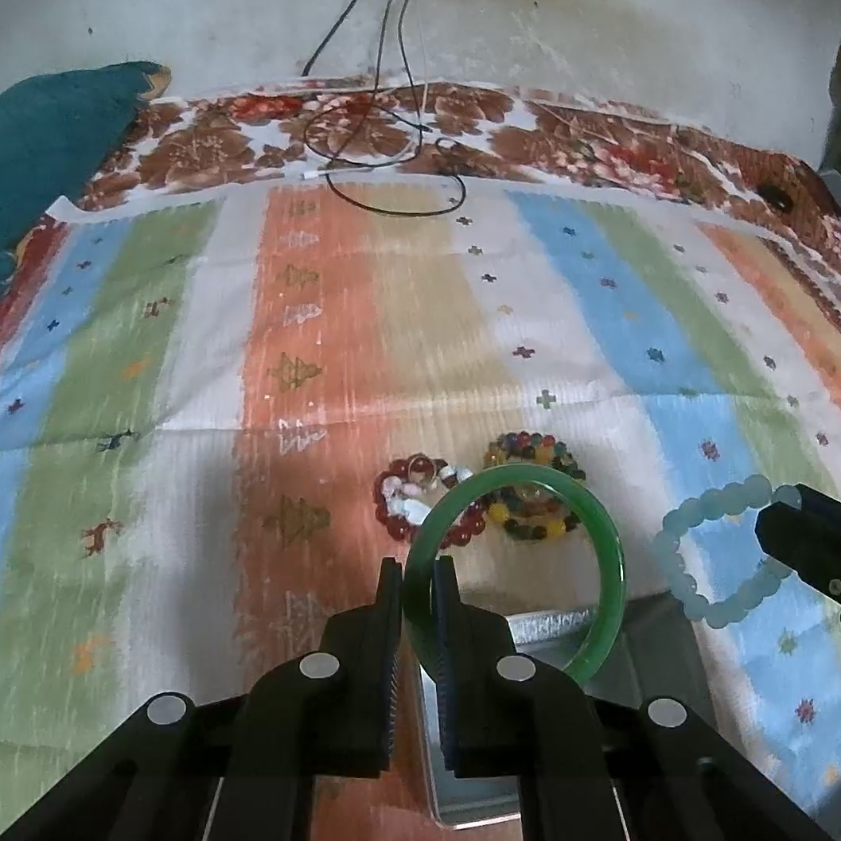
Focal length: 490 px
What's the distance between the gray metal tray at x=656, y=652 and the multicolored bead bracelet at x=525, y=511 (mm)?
129 millimetres.
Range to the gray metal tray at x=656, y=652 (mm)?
234 millimetres.
